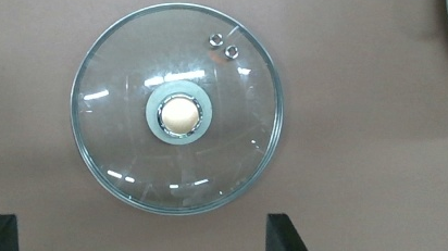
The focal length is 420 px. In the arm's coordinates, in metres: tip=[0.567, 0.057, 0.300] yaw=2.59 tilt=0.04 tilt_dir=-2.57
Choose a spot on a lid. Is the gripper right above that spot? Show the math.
Lid: at (177, 91)
Going straight down, the gripper lands at: (155, 110)
Offset right in the image ≈ 0.023 m
Offset up in the image ≈ 0.019 m
Image right, in the arm's axes = (cos(yaw), sin(yaw)) = (cos(2.59), sin(2.59)) = (-0.852, 0.524)
Image up, in the arm's axes = (-sin(yaw), cos(yaw)) = (-0.524, -0.852)
Move = offset right · image right + offset up · image up = 0.023 · (-0.852, 0.524) + 0.019 · (-0.524, -0.852) = (-0.030, -0.004) m
Goal = tip + move = (0.567, 0.057) + (-0.030, -0.004) = (0.537, 0.053) m
Distance to move = √((-0.030)² + (-0.004)²) = 0.030 m
Lined up (within 0.02 m)? 0.030 ≥ 0.02, so no
